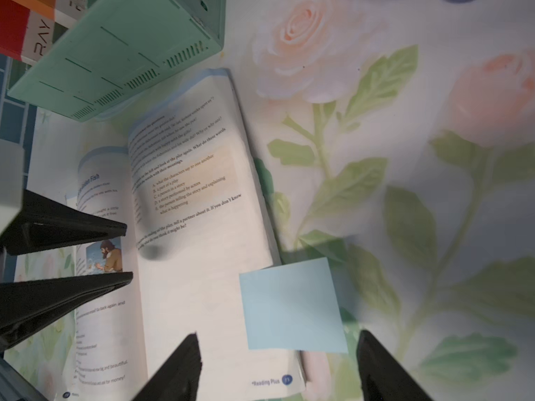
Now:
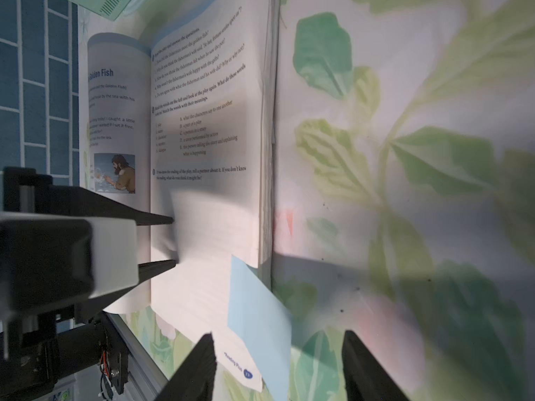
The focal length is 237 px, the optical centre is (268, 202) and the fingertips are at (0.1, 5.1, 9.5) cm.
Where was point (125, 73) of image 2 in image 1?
[108, 173]
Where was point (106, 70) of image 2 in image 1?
[94, 175]
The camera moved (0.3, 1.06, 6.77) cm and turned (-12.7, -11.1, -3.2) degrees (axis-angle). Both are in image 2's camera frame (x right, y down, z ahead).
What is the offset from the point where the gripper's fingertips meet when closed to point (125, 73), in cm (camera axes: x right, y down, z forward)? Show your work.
Match in image 1: (108, 173)
Lens distortion: small, but non-square pixels can throw off triangulation
Estimated depth ≈ 22.9 cm
Right of the camera ≈ -13.9 cm
Down from the camera ≈ -11.7 cm
Offset = (right, down, depth) - fingertips = (-13.9, -11.7, 22.9) - (0.1, 5.1, 9.5) = (-14.0, -16.8, 13.4) cm
Between the fingers? no
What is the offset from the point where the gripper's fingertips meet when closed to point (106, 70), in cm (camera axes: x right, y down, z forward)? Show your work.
Match in image 1: (94, 175)
Lens distortion: small, but non-square pixels can throw off triangulation
Estimated depth ≈ 22.6 cm
Right of the camera ≈ -15.5 cm
Down from the camera ≈ -11.9 cm
Offset = (right, down, depth) - fingertips = (-15.5, -11.9, 22.6) - (0.1, 5.1, 9.5) = (-15.6, -17.0, 13.1) cm
Between the fingers? no
